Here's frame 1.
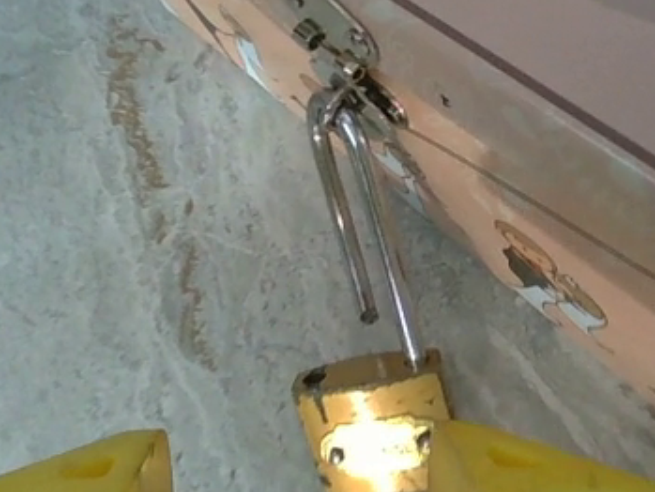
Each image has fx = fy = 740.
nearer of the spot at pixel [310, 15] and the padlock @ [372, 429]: The spot at pixel [310, 15].
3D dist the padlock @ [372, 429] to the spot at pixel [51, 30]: 6.9 inches.
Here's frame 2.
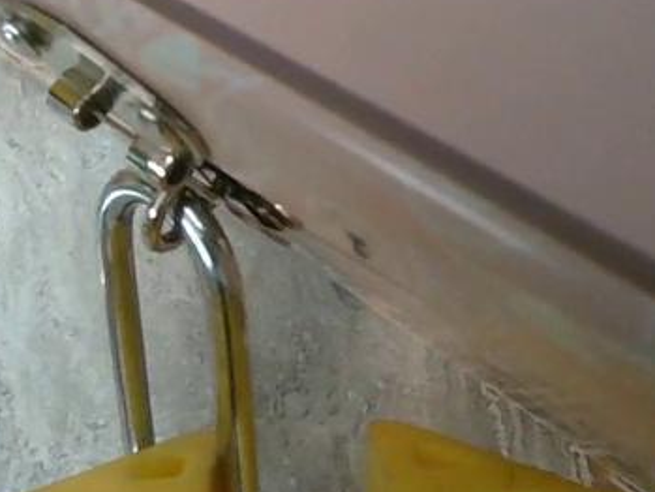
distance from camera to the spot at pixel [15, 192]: 5.8 inches.
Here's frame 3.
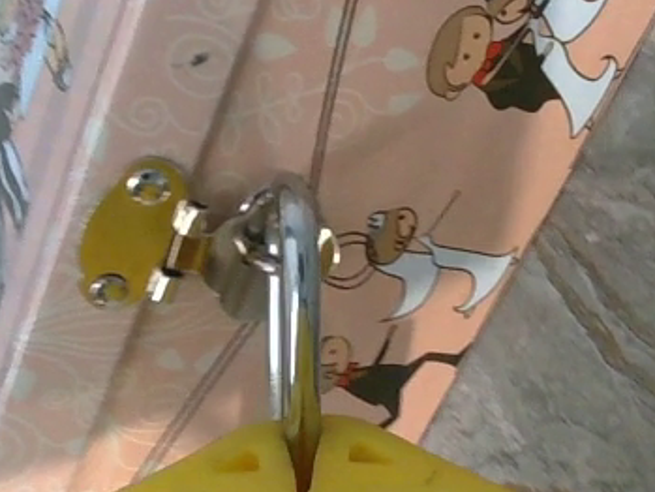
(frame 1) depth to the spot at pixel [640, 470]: 5.9 inches.
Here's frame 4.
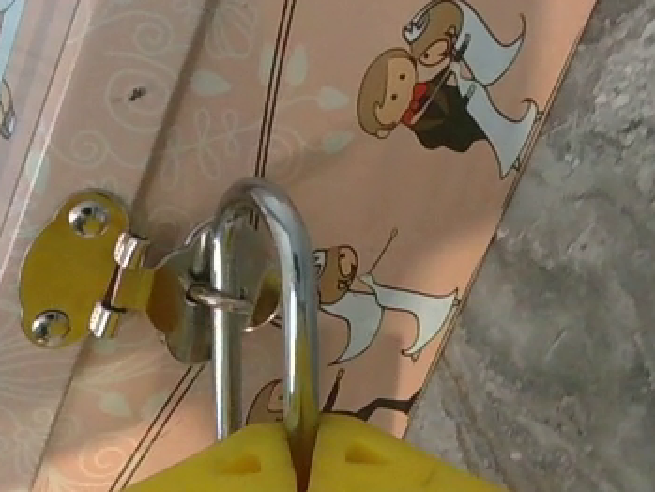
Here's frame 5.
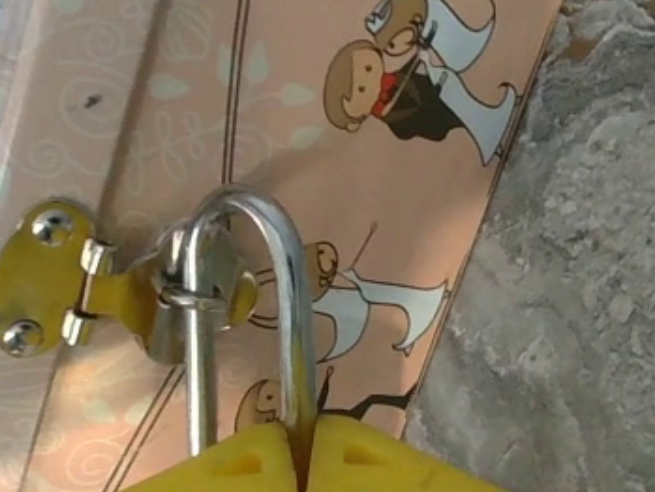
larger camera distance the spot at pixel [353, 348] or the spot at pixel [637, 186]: The spot at pixel [353, 348].
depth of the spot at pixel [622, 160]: 4.5 inches.
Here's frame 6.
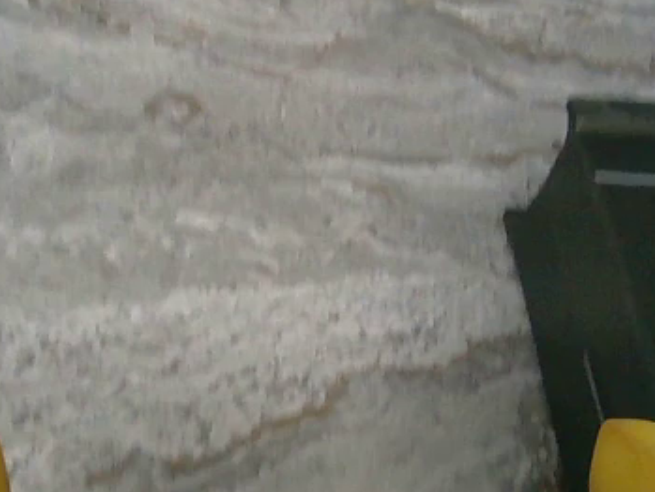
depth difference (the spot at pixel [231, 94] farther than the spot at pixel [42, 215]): 1.1 inches.
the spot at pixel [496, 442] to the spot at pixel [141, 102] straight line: 4.6 inches.
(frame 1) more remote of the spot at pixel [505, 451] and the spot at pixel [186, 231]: The spot at pixel [186, 231].
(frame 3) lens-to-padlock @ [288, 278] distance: 3.4 inches.
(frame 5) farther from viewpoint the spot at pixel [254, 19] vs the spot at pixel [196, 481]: The spot at pixel [254, 19].
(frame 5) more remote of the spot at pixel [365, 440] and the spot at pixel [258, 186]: The spot at pixel [258, 186].
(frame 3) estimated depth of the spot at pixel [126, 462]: 4.6 inches.
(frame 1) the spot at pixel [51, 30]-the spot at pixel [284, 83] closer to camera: The spot at pixel [284, 83].
